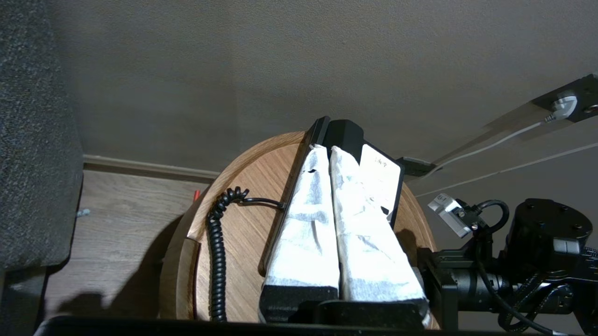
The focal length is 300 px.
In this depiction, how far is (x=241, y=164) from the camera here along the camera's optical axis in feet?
1.281

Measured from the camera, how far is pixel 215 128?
61.3 centimetres

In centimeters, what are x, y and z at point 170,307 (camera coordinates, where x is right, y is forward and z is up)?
(-13.2, 30.9, -13.8)

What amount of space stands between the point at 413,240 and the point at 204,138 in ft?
1.505

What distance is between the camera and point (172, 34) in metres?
0.372

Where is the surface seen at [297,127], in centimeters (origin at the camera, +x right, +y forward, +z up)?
(-0.7, 62.6, 9.0)

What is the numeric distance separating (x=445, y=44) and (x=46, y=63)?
0.481 metres

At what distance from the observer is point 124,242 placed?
824 millimetres

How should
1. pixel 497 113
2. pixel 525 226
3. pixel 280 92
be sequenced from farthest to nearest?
pixel 497 113, pixel 280 92, pixel 525 226

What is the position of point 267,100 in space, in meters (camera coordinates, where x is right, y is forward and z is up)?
(-0.057, 0.526, 0.123)

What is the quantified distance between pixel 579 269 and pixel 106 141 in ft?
2.580

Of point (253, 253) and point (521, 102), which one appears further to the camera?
point (521, 102)

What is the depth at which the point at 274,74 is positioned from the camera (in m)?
0.463

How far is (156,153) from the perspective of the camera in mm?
723

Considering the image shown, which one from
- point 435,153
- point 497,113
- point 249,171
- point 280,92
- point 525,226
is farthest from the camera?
point 435,153

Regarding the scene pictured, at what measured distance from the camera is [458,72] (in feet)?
1.574

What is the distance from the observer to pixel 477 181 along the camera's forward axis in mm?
1026

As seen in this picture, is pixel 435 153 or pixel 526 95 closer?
pixel 526 95

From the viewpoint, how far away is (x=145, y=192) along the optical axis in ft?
2.877

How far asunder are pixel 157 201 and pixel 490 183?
103.4 cm

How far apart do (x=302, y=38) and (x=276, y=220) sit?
0.779ft

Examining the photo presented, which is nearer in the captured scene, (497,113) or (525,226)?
(525,226)

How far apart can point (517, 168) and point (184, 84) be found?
951 millimetres
